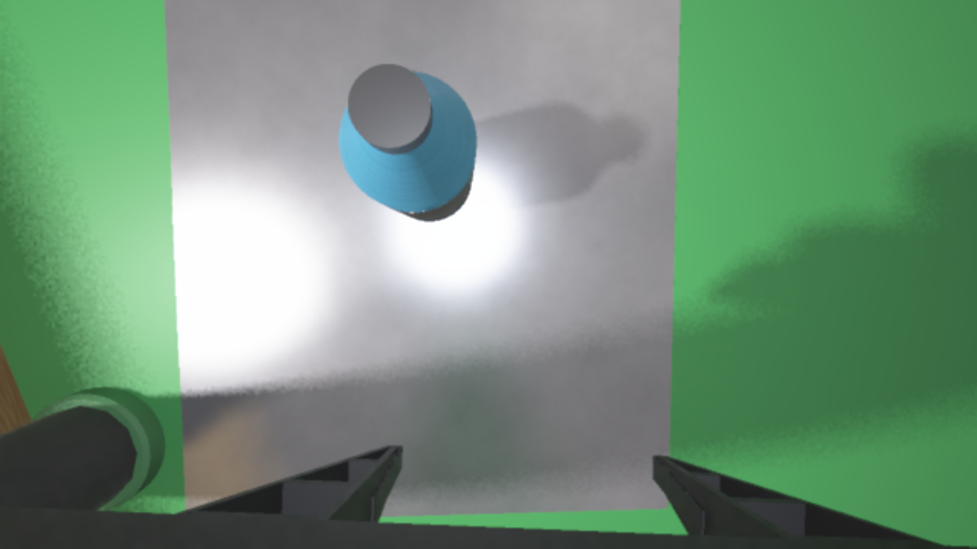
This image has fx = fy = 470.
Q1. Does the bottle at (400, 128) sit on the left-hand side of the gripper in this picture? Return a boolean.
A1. True

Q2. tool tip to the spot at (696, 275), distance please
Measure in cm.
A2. 30.2 cm.

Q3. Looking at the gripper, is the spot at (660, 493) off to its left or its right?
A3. Right.

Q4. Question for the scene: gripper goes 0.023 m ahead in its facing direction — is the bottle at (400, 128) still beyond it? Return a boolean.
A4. True

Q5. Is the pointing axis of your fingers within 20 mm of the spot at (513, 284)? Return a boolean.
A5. False

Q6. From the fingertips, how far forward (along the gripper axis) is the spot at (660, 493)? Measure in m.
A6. 0.266 m.

